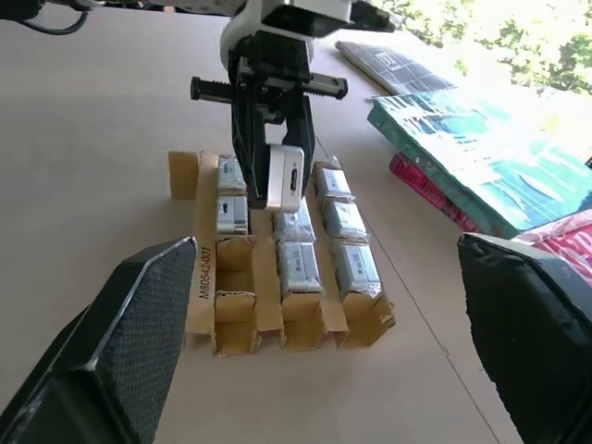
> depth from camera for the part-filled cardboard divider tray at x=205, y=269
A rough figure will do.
10 inches
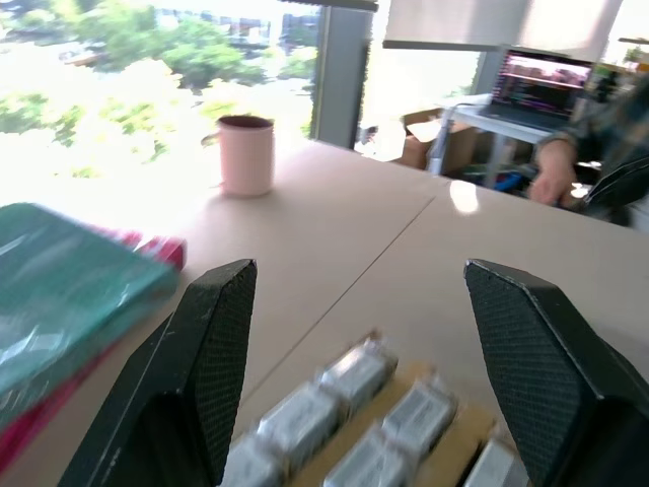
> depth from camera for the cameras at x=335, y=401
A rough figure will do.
9 inches
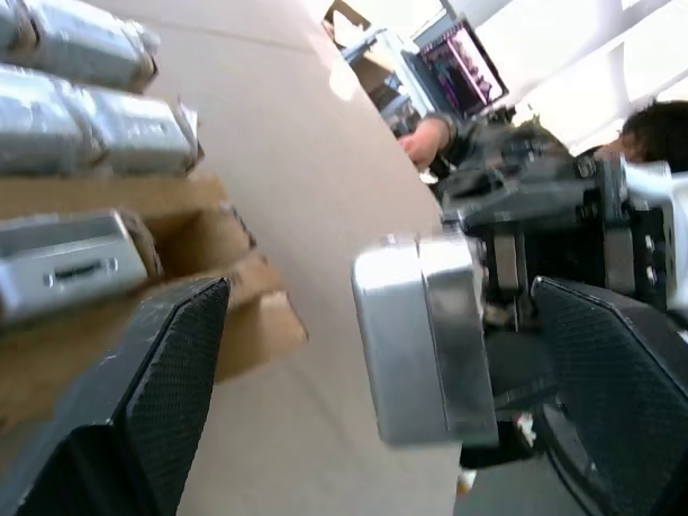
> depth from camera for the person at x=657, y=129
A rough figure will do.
36 inches
